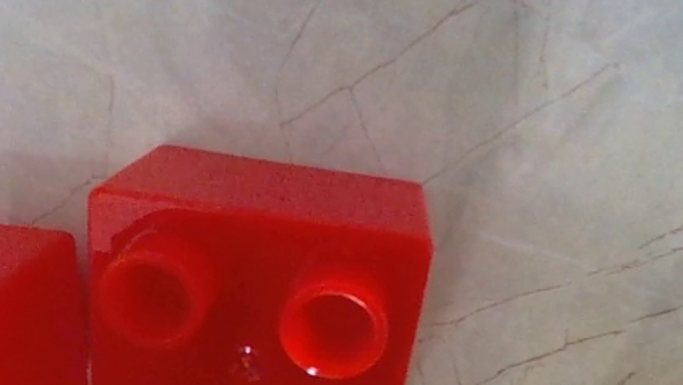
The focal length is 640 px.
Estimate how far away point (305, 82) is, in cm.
7.0
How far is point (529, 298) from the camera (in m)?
0.08
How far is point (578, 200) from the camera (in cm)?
7.2
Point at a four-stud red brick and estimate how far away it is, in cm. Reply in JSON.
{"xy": [258, 366], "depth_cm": 6.4}
